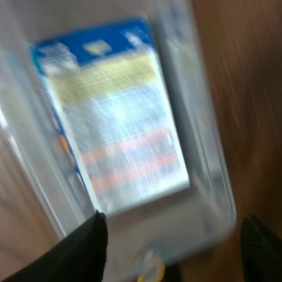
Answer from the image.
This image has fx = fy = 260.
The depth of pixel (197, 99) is twenty-eight centimetres.
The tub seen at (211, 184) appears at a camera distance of thirty-one centimetres.
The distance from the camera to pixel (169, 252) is thirty-two centimetres.
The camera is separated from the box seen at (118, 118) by twenty-four centimetres.
